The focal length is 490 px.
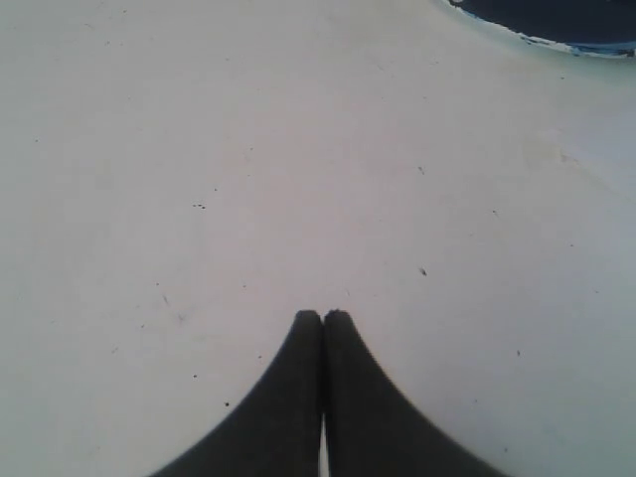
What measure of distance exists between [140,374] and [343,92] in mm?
230

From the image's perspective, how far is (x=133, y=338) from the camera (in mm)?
247

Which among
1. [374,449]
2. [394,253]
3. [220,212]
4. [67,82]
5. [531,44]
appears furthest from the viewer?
[67,82]

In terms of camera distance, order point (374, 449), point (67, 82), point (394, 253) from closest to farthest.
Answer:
point (374, 449) < point (394, 253) < point (67, 82)

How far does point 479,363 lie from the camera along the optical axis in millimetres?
215

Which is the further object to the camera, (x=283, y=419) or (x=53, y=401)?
(x=53, y=401)

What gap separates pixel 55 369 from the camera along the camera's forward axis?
9.50 inches

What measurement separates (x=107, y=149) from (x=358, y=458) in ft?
1.10

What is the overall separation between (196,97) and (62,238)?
0.15 m

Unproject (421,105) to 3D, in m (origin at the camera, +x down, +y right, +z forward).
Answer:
(-0.075, 0.072, 0.333)

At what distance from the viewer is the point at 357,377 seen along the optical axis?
0.09 m

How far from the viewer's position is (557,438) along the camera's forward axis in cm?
19.2

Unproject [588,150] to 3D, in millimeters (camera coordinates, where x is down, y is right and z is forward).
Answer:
(-37, 155, 281)

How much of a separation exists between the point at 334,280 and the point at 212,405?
82 mm

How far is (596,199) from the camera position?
262 mm

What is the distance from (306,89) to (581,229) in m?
0.21

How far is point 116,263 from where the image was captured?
27.9 centimetres

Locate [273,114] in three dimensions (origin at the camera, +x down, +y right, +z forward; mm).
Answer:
(-73, -31, 351)

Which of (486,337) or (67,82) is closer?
(486,337)

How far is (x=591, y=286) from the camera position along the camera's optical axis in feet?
0.76

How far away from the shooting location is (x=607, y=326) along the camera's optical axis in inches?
8.55

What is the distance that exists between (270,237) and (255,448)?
21.4cm

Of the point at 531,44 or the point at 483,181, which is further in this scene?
the point at 531,44
